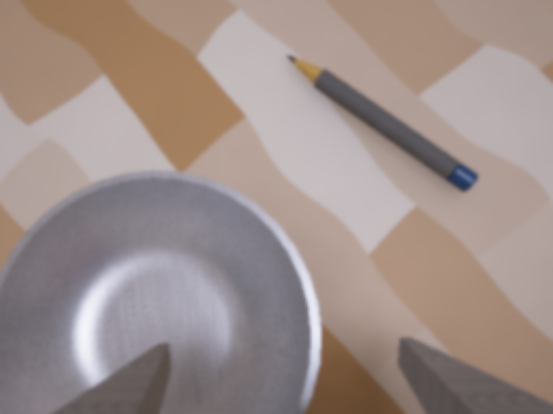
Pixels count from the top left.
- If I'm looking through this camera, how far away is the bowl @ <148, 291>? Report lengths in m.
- ~0.179 metres.
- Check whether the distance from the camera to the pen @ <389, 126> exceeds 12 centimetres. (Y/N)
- Y.
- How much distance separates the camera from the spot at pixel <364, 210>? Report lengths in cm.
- ~19.2 centimetres.
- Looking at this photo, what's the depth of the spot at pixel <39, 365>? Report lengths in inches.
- ~6.3 inches.
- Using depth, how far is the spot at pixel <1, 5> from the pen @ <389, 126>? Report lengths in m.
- ~0.205 metres.
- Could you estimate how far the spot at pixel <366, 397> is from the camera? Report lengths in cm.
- ~16.9 centimetres.
